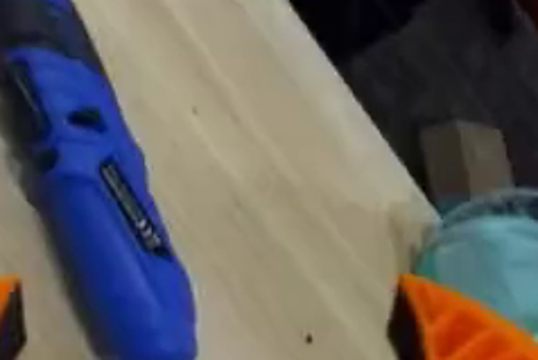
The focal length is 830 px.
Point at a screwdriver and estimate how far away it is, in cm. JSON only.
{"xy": [84, 155], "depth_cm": 20.2}
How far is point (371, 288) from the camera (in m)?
0.30
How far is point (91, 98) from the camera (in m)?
0.20
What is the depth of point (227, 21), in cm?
24.4
